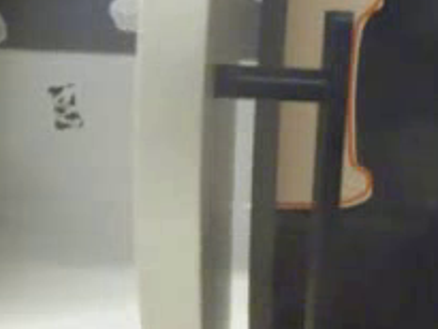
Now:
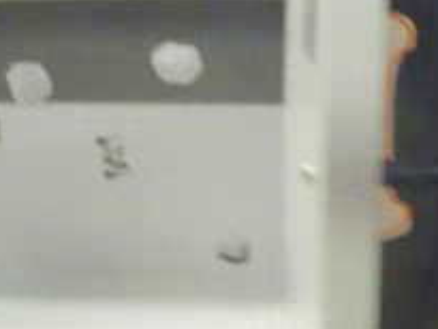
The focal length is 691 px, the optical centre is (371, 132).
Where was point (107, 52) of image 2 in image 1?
out of view
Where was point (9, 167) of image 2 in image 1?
out of view
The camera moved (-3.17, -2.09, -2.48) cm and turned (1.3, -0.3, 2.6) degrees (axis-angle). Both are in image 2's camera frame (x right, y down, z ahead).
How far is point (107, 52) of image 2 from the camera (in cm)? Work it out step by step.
Match in image 1: out of view, so can't triangulate
Estimated depth ≈ 54.9 cm
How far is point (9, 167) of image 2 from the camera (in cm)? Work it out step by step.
Match in image 1: out of view, so can't triangulate
Estimated depth ≈ 54.6 cm
